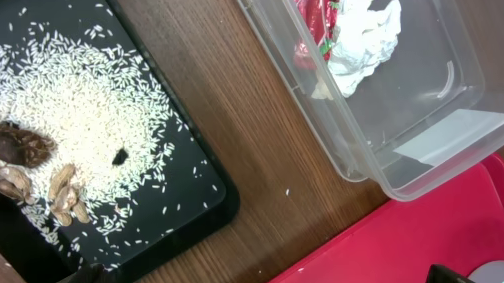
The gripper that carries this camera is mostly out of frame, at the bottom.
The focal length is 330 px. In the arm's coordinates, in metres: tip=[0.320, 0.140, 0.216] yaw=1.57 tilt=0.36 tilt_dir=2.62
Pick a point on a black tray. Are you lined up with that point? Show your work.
Black tray: pixel (43, 265)
Where the gripper would land: (225, 169)
Gap right in the image ≈ -0.166 m
Gap up in the image ≈ -0.086 m
Image right, in the arm's axes = (cos(yaw), sin(yaw)) = (cos(1.57), sin(1.57)) = (0.001, 1.000)
Image up, in the arm's axes = (-sin(yaw), cos(yaw)) = (-1.000, 0.001)
Move = gap right × image right + gap up × image up = -0.166 × (0.001, 1.000) + (-0.086) × (-1.000, 0.001) = (0.086, -0.166) m
New position = tip + move = (0.320, 0.140) + (0.086, -0.166) = (0.406, -0.026) m
Distance to move = √(0.086² + (-0.166)²) = 0.187 m
Lined up (within 0.02 m)? 0.187 ≥ 0.02, so no
